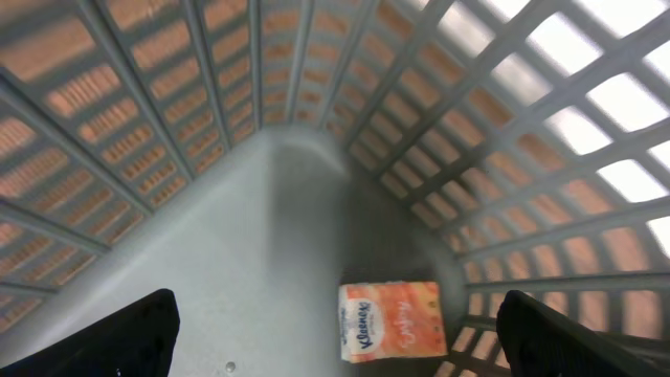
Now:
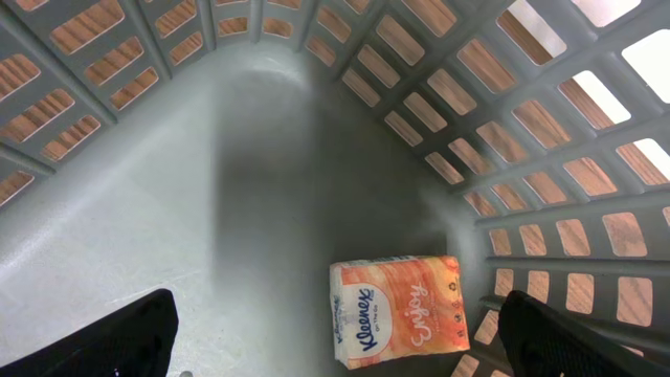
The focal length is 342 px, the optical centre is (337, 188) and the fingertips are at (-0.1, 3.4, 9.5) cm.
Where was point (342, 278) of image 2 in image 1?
[347, 294]
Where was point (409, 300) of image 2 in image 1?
[398, 312]
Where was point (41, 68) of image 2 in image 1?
[154, 132]
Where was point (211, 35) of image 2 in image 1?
[259, 120]
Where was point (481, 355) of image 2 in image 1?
[456, 361]
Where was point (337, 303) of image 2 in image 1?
[343, 313]
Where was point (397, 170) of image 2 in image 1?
[393, 217]
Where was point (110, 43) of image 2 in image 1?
[195, 116]
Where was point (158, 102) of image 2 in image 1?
[221, 168]
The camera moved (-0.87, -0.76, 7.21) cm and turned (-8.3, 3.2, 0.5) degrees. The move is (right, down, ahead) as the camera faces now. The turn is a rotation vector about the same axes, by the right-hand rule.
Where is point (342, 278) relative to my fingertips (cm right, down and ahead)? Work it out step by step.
In image 1: (347, 294)
Lens distortion: small
With the camera's turn undone = (347, 294) rotated by (8.3, -3.2, -0.5) degrees = (329, 242)
Shift in y = 242 - 278 = -36 px
Pixels from centre = 242 - 188 = 54 px
Depth = (focal length × move down - pixels from centre × move ahead) / shift = (342 × (-0.76) - 54 × 7.21) / (-36) = (-259.92 - 389.34) / (-36) = -649.26 / (-36) = 18.0 cm
Right of the camera = (x - centre x) × depth / focal length = (342 - 337) × 18.0 / 342 = 0.3 cm
Down from the camera = (y - centre y) × depth / focal length = (278 - 188) × 18.0 / 342 = 4.7 cm
From the fingertips = (right, down, depth) - fingertips = (0.3, 4.7, 18.0) - (-0.1, 3.4, 9.5) = (0.4, 1.3, 8.5) cm
Would the fingertips close on that exact spot? no
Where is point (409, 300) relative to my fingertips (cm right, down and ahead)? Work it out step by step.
In image 1: (398, 312)
Lens distortion: small
With the camera's turn undone = (398, 312) rotated by (8.3, -3.2, -0.5) degrees = (377, 257)
Shift in y = 257 - 300 = -43 px
Pixels from centre = 257 - 188 = 69 px
Depth = (focal length × move down - pixels from centre × move ahead) / shift = (342 × (-0.76) - 69 × 7.21) / (-43) = (-259.92 - 497.49) / (-43) = -757.41 / (-43) = 17.6 cm
Right of the camera = (x - centre x) × depth / focal length = (409 - 337) × 17.6 / 342 = 3.7 cm
Down from the camera = (y - centre y) × depth / focal length = (300 - 188) × 17.6 / 342 = 5.8 cm
From the fingertips = (right, down, depth) - fingertips = (3.7, 5.8, 17.6) - (-0.1, 3.4, 9.5) = (3.8, 2.4, 8.1) cm
Would the fingertips close on that exact spot? no
